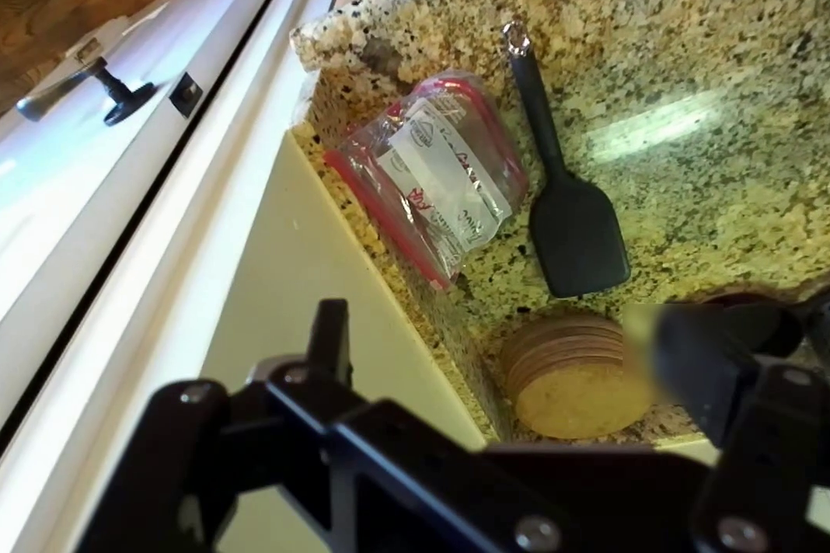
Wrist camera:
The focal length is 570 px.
Question: Set the gripper width for the plastic bag: how wide is it? I need it in cm. Answer in a sentence.
Answer: The breadth of the plastic bag is about 15.4 centimeters.

Question: Who's farther from the camera here, the plastic bag or the spatula? Answer in a sentence.
Answer: Depth comparison of the plastic bag and the spatula: the farther is the spatula.

Question: Depth to the granite counter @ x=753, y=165, please. I need it in cm. Answer in a sentence.
Answer: The depth of the granite counter is 59.5 centimeters.

